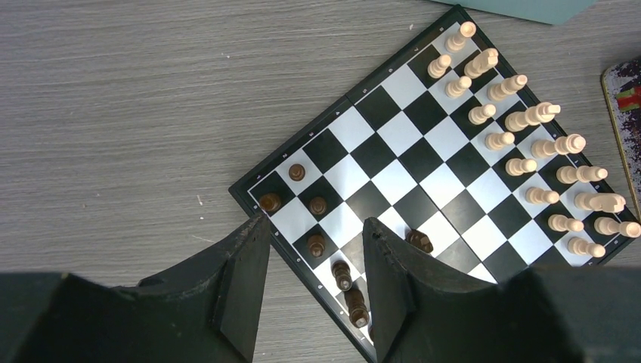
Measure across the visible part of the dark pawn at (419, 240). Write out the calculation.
Physical size ~ 2.5 cm
Edge pixels: (407, 233), (432, 247)
Size in pixels = sqrt((432 - 407)**2 + (247 - 233)**2) = 29 px
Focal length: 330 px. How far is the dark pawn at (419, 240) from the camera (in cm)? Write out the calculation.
Depth = focal length * physical size / size in pixels = 330 * 2.5 / 29 = 28.4 cm
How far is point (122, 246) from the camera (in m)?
0.32
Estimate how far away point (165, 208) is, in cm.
31.9
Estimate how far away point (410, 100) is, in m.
0.31
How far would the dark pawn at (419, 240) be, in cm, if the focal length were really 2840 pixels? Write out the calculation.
Depth = focal length * physical size / size in pixels = 2840 * 2.5 / 29 = 244.8 cm
